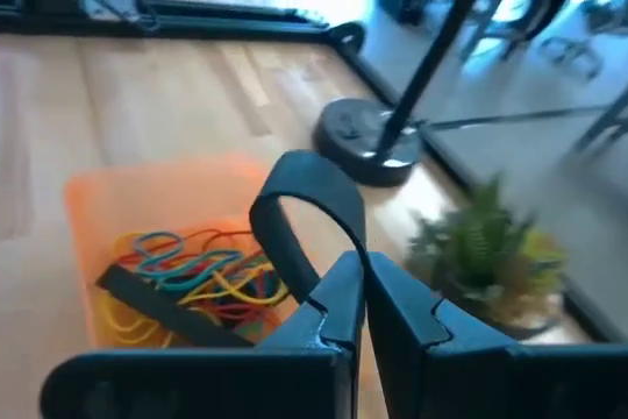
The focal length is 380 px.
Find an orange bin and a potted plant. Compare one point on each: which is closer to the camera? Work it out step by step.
Orange bin: at (186, 196), depth ≈ 33.0 cm
Potted plant: at (485, 260), depth ≈ 26.1 cm
Depths: 26.1 < 33.0
Answer: potted plant
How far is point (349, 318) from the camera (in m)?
0.067
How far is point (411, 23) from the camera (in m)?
3.351
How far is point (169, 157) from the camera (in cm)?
35.5
